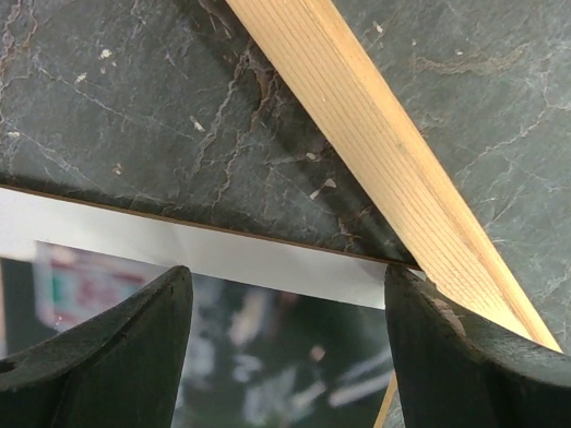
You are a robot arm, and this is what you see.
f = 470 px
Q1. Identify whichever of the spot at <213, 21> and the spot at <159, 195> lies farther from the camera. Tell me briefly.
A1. The spot at <159, 195>, I'd say.

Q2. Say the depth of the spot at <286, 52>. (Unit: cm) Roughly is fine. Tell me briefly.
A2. About 11 cm from the camera.

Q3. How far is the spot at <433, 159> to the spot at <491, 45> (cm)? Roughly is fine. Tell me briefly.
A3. Looks like 3 cm.

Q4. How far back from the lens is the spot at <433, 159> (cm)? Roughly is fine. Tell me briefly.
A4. Around 14 cm.

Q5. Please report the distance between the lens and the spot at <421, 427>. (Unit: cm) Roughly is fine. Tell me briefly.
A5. About 11 cm from the camera.

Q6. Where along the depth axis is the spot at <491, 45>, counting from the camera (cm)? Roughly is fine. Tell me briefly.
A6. Estimated at 13 cm.

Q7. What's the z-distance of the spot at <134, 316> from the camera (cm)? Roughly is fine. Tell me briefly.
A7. It's 10 cm away.

